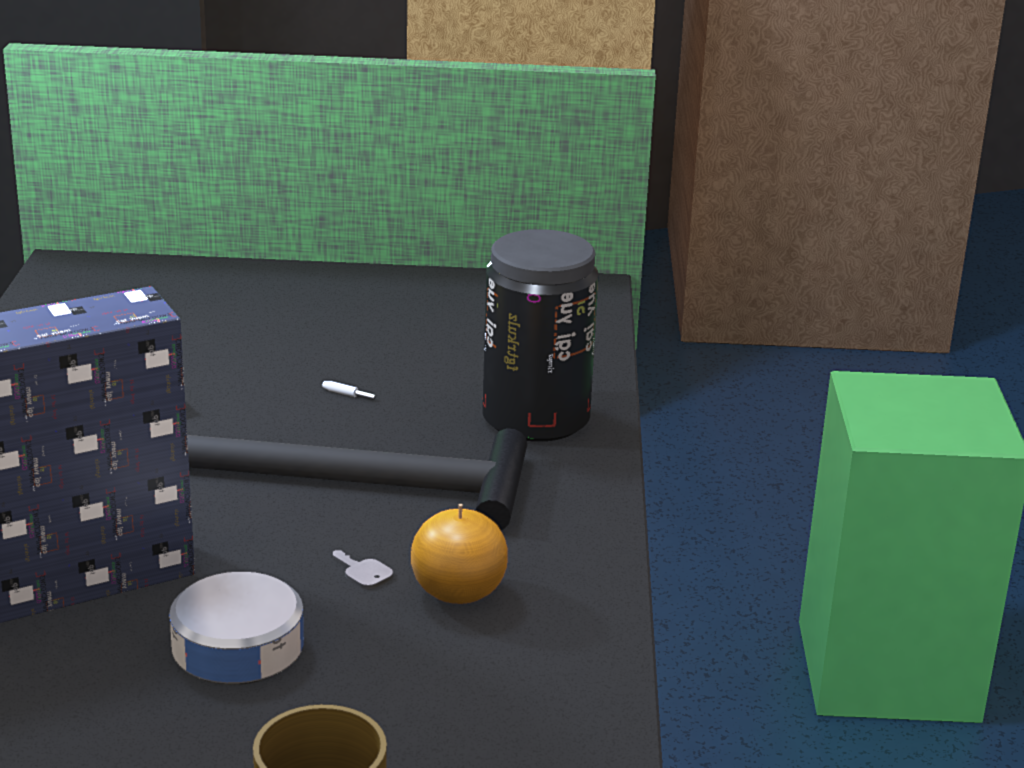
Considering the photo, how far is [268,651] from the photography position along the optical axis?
3.710 feet

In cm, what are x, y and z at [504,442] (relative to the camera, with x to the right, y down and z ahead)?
(-0.6, 4.5, 137.7)

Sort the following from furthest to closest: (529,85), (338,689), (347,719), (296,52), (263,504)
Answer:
(296,52)
(529,85)
(263,504)
(338,689)
(347,719)

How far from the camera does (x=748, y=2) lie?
334.3 centimetres

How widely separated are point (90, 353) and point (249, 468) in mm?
249

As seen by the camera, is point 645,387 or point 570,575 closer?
point 570,575

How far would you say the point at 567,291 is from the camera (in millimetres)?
1374

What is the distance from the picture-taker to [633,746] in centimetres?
109.6

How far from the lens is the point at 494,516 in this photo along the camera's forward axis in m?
1.305

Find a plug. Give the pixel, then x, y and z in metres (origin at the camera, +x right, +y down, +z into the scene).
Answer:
(346, 390), at (-0.137, 0.005, 1.490)

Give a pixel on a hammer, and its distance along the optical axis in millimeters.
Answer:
[377, 467], 1350 millimeters

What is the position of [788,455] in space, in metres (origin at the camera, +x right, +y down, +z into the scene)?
(0.502, 0.130, 3.261)

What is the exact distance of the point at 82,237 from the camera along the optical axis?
1.740 m

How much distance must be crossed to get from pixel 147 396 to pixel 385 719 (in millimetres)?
262

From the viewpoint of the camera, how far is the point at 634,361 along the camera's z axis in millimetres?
1569

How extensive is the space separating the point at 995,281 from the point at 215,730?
125.81 inches

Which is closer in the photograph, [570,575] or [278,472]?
[570,575]

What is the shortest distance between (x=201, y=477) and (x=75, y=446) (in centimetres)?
21.4

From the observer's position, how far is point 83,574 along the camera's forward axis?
47.40 inches
